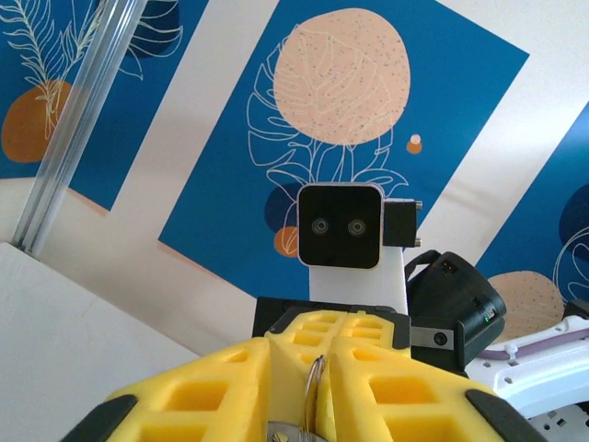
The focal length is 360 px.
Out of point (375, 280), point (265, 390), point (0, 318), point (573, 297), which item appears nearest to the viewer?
point (265, 390)

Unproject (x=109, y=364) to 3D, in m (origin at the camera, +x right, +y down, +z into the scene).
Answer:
(-0.281, 0.218, 0.544)

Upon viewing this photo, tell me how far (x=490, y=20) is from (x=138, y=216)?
2.368ft

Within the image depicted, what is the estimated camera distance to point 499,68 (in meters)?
0.606

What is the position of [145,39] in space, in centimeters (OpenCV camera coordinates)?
(-27.3, -33.2, 65.7)

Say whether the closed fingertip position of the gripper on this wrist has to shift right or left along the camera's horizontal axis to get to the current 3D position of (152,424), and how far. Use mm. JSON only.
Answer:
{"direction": "left", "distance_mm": 25}

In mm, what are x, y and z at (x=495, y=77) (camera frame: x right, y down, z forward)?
(341, -242, 609)

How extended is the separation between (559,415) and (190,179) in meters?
0.630

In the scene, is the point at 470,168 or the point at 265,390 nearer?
the point at 265,390

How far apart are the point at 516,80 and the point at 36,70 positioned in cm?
78.1

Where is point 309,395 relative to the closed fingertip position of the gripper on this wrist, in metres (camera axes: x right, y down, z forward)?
(0.002, 0.011, 0.000)

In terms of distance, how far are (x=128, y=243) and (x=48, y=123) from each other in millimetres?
256

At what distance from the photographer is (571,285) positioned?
644 millimetres

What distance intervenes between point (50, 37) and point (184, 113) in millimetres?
225

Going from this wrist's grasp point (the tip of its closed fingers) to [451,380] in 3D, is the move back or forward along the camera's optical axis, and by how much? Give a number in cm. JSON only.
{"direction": "back", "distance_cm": 2.6}

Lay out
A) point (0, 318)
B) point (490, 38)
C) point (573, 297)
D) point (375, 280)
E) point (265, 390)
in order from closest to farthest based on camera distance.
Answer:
point (265, 390) < point (375, 280) < point (0, 318) < point (490, 38) < point (573, 297)

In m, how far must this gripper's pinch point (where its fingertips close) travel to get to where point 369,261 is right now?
0.090

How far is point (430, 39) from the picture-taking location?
0.611m

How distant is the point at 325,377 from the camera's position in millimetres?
98

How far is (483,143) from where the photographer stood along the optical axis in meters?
0.626

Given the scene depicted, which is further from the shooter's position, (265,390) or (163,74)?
(163,74)

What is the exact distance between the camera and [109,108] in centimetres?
68.3

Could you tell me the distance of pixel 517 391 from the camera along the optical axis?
0.934 ft

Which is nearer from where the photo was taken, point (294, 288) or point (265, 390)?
point (265, 390)

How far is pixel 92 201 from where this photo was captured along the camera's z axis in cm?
71.4

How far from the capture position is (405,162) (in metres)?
0.644

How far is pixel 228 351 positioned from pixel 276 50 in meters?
0.648
